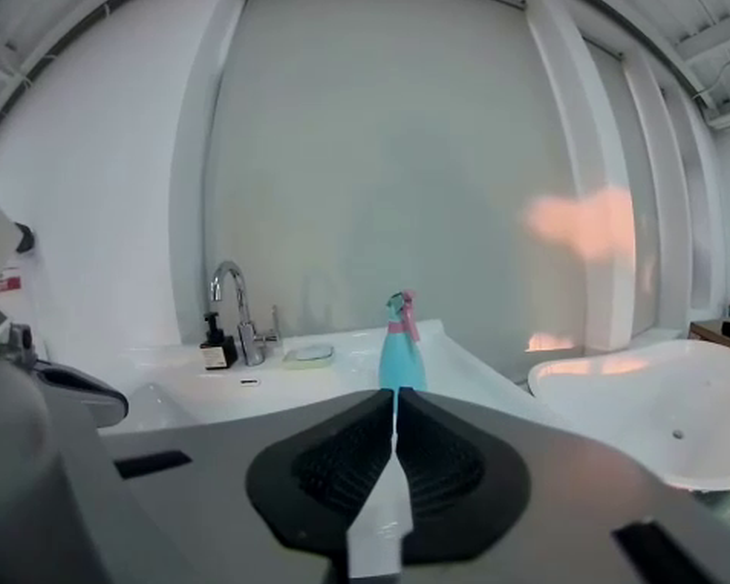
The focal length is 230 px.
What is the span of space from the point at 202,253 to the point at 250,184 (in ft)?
0.943

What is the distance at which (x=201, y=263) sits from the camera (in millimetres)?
732

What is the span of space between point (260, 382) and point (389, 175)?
0.737m

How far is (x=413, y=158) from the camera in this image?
29.02 inches

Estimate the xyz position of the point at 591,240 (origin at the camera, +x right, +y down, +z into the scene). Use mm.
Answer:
(1026, -224, 737)

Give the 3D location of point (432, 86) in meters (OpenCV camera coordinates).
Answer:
(0.245, -0.837, 0.706)

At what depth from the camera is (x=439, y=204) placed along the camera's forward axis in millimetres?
757

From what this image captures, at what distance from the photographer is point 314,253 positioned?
2.482 feet

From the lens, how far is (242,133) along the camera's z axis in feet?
2.312

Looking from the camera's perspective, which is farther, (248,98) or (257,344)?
(248,98)

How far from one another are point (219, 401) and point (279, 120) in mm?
900

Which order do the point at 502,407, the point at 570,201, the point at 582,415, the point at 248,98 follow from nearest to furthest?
1. the point at 502,407
2. the point at 582,415
3. the point at 248,98
4. the point at 570,201

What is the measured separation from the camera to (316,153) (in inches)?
28.50

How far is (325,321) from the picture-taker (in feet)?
2.551

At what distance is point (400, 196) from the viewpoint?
2.459 feet

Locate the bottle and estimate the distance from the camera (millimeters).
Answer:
[400, 344], 357 millimeters

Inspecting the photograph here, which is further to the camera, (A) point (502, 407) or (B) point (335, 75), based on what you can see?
(B) point (335, 75)

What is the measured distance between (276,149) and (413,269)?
0.648 meters
